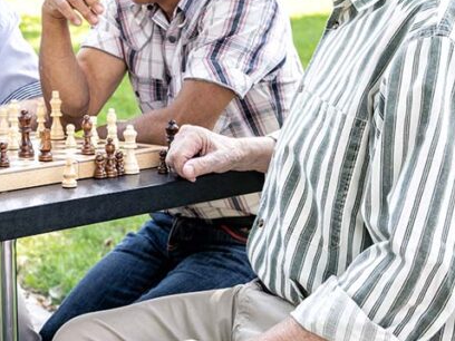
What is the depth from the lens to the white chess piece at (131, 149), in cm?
301.6
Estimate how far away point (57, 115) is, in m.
3.471
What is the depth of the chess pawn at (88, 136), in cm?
307.3
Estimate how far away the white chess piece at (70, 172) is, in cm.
280.5
